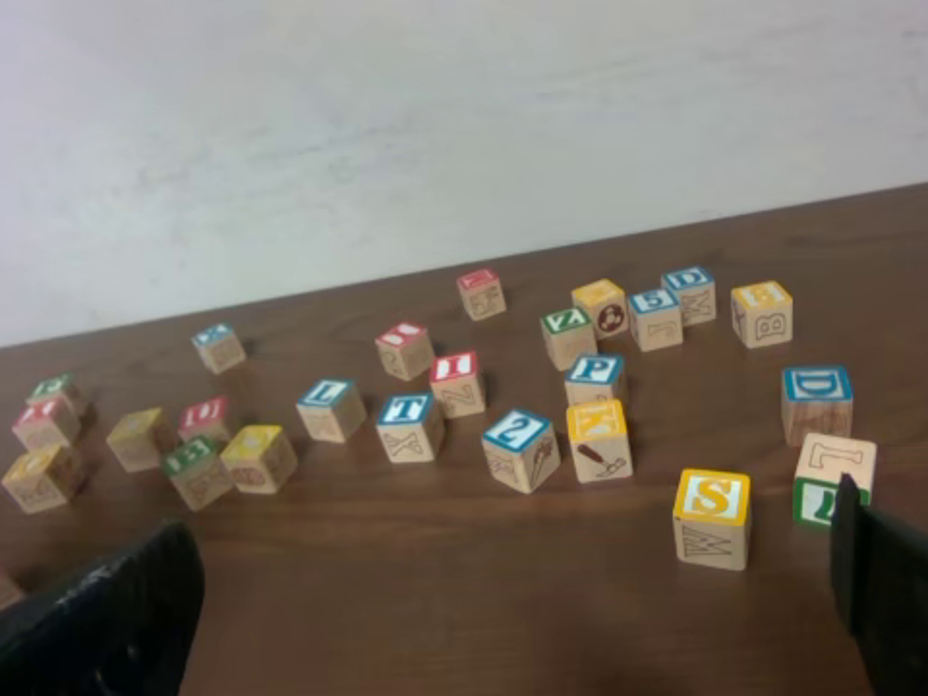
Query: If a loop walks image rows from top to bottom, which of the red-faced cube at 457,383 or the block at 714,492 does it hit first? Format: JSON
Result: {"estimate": "the red-faced cube"}
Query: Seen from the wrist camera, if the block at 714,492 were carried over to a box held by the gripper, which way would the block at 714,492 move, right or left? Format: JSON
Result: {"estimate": "left"}
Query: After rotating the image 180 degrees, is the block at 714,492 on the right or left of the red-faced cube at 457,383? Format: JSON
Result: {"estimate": "left"}
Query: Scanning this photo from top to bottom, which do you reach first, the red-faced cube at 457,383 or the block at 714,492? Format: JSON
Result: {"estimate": "the red-faced cube"}
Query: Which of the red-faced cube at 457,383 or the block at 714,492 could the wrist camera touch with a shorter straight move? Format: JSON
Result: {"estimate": "the block"}
